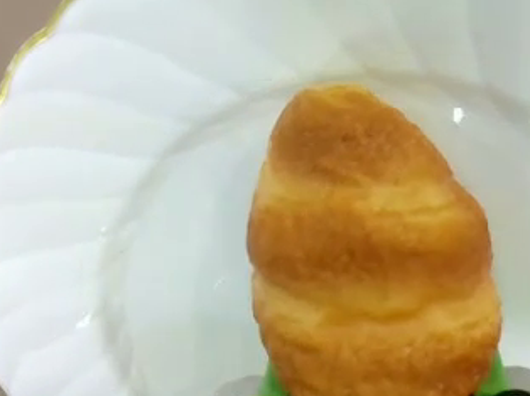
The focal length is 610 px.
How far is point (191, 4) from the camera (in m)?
0.111
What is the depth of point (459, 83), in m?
0.123
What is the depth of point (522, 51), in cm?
11.9
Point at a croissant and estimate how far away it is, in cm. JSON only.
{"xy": [372, 263], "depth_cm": 9.9}
